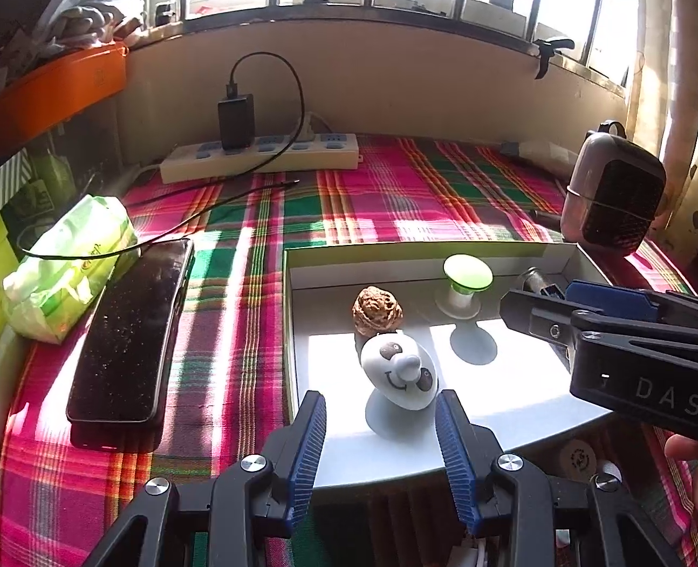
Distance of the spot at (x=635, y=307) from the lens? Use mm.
124 mm

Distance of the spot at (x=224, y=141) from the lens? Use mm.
375 mm

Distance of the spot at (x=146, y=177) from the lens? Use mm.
397 mm

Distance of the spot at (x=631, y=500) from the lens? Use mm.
43 mm

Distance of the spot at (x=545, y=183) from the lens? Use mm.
435 mm

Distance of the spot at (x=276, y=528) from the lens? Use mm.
61 mm

